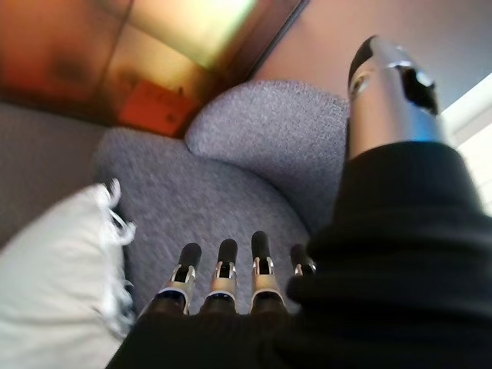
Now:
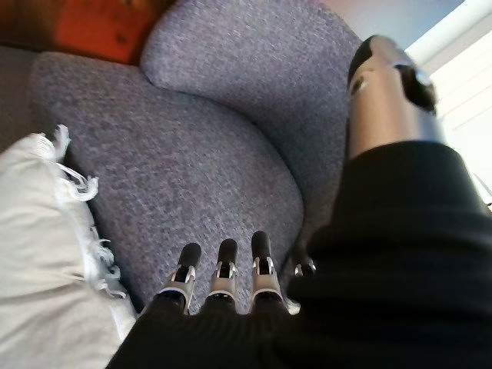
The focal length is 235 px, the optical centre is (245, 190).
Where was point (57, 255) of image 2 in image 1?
[89, 290]
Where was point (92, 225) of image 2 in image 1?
[121, 267]
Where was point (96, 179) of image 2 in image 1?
[134, 226]
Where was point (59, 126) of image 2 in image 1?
[114, 182]
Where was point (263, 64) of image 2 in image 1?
[285, 140]
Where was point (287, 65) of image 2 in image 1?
[306, 141]
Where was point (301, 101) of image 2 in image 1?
[321, 171]
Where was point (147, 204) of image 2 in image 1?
[172, 253]
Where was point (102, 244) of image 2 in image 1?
[126, 287]
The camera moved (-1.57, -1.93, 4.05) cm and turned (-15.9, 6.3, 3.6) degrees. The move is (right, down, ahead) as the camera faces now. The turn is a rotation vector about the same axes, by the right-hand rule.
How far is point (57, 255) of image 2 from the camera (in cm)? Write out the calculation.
Same point in image 1: (89, 290)
Lens distortion: small
With the camera's turn undone = (89, 290) rotated by (15.9, -6.3, -3.6) degrees = (69, 234)
Shift in y = 234 − 255 = -21 px
Pixels from centre = 234 − 190 = 44 px
Depth = (focal length × move down − pixels from centre × move ahead) ÷ shift = (235 × (-1.93) − 44 × 4.05) ÷ (-21) = (-453.55 − 178.2) ÷ (-21) = -631.75 ÷ (-21) = 30.1 cm
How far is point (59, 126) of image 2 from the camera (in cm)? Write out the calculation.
Same point in image 1: (114, 182)
Lens distortion: small
With the camera's turn undone = (114, 182) rotated by (15.9, -6.3, -3.6) degrees = (68, 122)
Shift in x = 68 − 59 = 9 px, too small to triangulate
Estimated depth ≈ 35.3 cm
